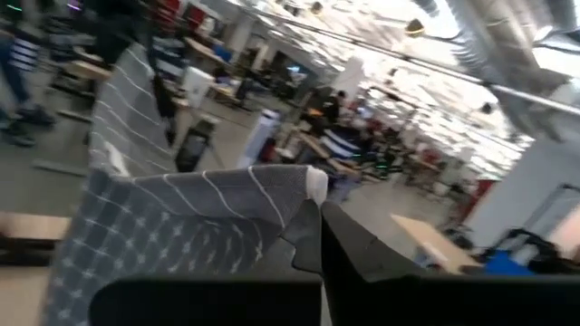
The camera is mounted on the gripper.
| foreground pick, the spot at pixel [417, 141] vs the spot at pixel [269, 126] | the spot at pixel [269, 126] |
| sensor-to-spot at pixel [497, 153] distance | 473 centimeters |
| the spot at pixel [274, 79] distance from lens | 547 centimeters |
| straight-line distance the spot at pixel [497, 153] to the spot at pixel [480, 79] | 126 centimeters |
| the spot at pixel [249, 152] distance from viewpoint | 342 centimeters |
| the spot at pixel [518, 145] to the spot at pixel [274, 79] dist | 419 centimeters |
